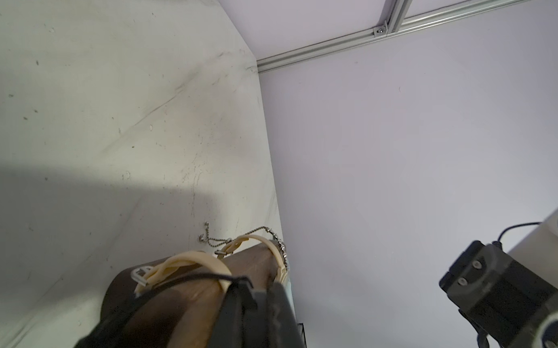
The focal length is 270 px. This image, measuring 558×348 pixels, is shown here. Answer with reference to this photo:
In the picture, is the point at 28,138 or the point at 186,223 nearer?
the point at 28,138

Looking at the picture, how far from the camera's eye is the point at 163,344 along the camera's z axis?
0.10 metres

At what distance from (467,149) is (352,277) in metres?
0.44

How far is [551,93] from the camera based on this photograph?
0.72 metres

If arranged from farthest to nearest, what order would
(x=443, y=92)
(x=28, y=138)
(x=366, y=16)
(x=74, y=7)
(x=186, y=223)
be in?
(x=443, y=92)
(x=366, y=16)
(x=186, y=223)
(x=74, y=7)
(x=28, y=138)

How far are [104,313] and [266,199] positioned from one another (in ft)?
1.55

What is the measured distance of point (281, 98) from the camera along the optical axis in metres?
0.83

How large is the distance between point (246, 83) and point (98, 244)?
50.2cm

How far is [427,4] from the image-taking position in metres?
0.70

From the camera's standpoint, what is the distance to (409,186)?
2.538ft

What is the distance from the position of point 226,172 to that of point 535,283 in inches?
13.87

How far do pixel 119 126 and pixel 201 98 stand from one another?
0.554 feet

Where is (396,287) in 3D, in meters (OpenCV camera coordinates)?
(0.307, 0.276, 0.780)

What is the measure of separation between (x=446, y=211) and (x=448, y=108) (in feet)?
0.84

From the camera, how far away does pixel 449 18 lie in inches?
29.04

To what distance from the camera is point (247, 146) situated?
1.797ft

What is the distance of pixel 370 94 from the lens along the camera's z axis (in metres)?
0.79

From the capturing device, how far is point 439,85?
2.491ft

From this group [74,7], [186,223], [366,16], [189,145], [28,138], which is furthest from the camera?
[366,16]

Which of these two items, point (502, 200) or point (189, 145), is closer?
point (189, 145)

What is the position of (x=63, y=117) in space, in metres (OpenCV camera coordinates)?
(-0.134, -0.033, 0.156)

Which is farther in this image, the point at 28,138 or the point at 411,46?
the point at 411,46

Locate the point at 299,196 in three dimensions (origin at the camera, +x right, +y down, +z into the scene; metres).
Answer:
(0.056, 0.059, 0.823)
